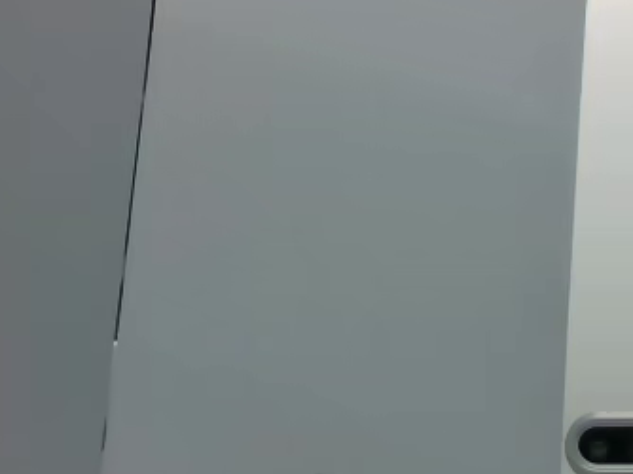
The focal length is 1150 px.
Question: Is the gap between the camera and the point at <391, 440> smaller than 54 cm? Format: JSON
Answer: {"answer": false}

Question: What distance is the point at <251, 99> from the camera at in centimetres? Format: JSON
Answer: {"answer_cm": 107.8}

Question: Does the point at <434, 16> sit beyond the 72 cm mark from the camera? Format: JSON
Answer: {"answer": true}

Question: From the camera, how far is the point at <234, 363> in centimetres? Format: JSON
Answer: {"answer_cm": 105.3}

